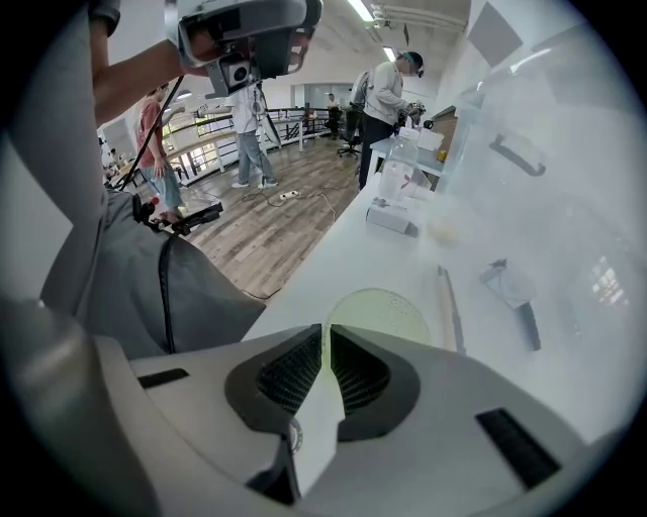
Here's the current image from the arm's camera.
[request] What's the camera's distance to the table at [334, 251]?
[reply] 0.9 feet
[request] Are the camera and pixel [291, 146] separated by more than 30 feet?
[reply] no
[request] depth from camera for pixel [280, 311]
[reply] 0.6 feet
[request] Tell me how far into the scene pixel [250, 188] sits, measured from the camera.
[reply] 6.5 feet
[request] closest to cam between pixel [279, 123] and pixel [345, 251]?
[reply] pixel [345, 251]
[request] Where along the depth axis is pixel [229, 254], counting from the camera?
[reply] 3.9 feet
[request] Estimate the distance from the camera to pixel [247, 237].
[reply] 4.4 feet
[request] Distance between pixel [291, 146] and the table at [334, 251] please
[reply] 15.1 feet
